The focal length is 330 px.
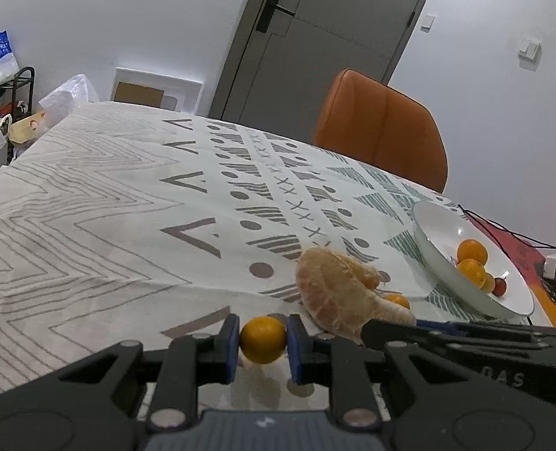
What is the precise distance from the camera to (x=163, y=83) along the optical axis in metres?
1.451

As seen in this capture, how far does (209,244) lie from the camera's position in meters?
0.235

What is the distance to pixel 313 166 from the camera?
1.496 ft

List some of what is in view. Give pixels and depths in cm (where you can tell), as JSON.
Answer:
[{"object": "orange chair", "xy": [383, 127], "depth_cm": 85.0}, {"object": "white bowl", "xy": [436, 232]}, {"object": "small orange", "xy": [263, 339], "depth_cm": 12.8}]

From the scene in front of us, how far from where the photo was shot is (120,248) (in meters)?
0.197

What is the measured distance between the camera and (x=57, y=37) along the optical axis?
45.87 inches

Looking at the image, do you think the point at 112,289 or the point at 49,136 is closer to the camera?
the point at 112,289

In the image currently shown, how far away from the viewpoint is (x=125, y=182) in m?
0.265

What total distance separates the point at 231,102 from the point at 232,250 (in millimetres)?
1547

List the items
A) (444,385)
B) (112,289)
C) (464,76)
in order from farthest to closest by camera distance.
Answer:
(464,76) > (112,289) > (444,385)

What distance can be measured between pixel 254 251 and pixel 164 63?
1539 millimetres

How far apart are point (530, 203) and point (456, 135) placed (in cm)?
47.8

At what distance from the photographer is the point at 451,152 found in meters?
1.253

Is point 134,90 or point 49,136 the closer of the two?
point 49,136

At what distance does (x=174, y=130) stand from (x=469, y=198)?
115.7cm

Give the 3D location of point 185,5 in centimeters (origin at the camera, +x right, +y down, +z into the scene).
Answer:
(-42.8, -107.2, 127.4)

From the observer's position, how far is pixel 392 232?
381 mm

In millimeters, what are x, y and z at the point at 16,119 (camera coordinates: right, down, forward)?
(-1291, -556, 1184)
